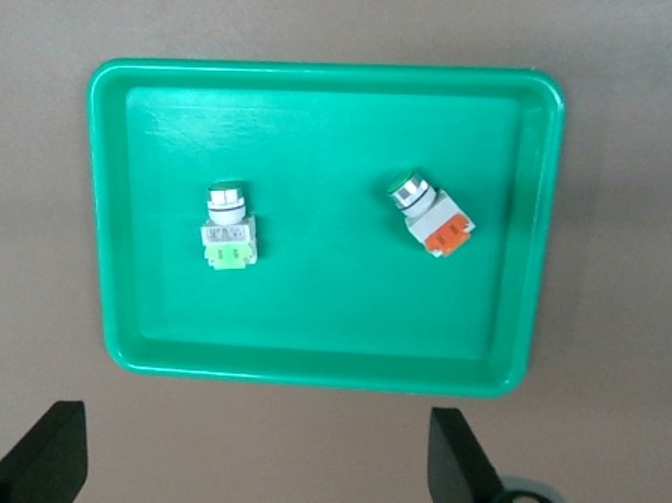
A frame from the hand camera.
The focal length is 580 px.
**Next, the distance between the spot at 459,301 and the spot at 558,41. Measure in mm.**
about 207 mm

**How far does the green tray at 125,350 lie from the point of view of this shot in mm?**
about 475 mm

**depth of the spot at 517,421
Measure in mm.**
about 513 mm

